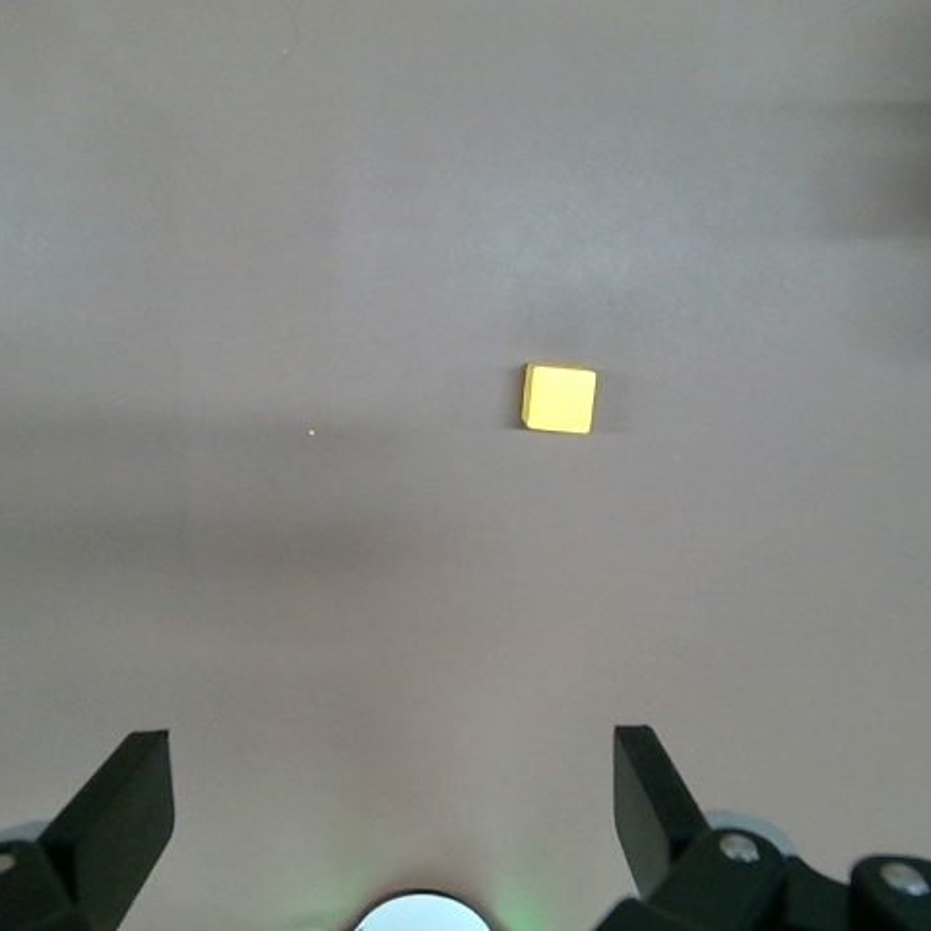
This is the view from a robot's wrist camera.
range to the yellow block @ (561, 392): 0.59 m
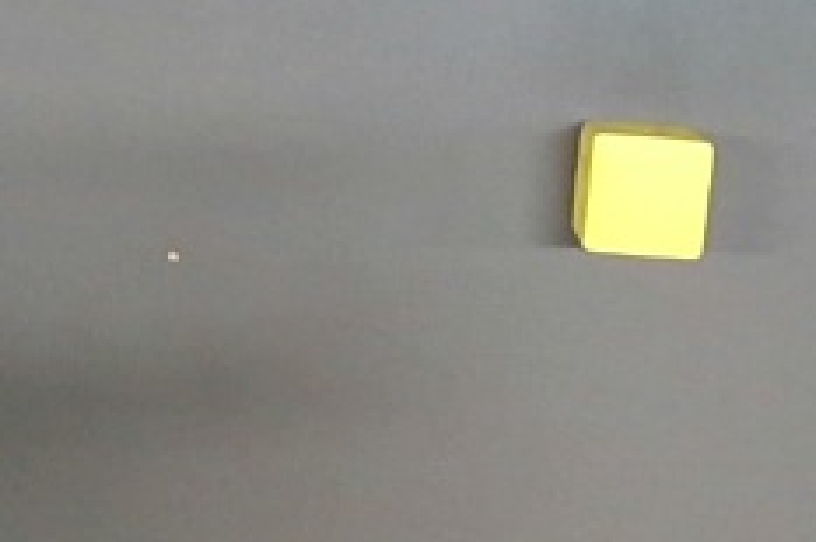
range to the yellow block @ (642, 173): 0.56 m
